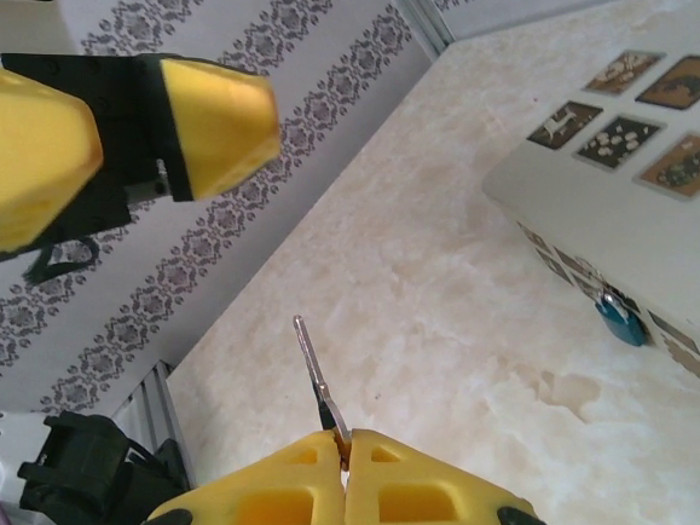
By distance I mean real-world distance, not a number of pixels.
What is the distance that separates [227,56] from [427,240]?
0.444 metres

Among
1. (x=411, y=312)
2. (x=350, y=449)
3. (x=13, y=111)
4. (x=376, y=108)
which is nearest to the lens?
(x=350, y=449)

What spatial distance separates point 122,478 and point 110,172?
34.9 cm

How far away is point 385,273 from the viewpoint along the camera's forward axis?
0.509 meters

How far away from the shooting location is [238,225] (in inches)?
30.50

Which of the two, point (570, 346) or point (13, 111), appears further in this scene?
point (570, 346)

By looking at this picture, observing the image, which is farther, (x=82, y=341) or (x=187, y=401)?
(x=82, y=341)

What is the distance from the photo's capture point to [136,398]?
729 mm

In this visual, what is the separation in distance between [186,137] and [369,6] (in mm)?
714

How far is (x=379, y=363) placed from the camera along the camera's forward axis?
42.6cm

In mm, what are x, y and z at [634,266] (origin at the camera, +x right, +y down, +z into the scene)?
(134, 2, 227)

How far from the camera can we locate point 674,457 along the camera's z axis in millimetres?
240

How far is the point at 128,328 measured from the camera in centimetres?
72.7

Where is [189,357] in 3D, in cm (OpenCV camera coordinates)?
(-23.9, 14.2, 69.7)

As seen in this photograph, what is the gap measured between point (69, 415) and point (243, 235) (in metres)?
0.410

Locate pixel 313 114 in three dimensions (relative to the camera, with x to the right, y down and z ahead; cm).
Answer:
(-6.0, -24.5, 79.4)

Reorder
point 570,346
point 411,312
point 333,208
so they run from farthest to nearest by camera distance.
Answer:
point 333,208, point 411,312, point 570,346

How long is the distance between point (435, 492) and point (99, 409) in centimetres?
80.5

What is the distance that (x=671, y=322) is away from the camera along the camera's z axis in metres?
0.211

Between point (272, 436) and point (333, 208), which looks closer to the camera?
point (272, 436)

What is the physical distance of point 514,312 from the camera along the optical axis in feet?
1.196

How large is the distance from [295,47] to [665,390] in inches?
27.28

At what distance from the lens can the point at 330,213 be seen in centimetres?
69.0
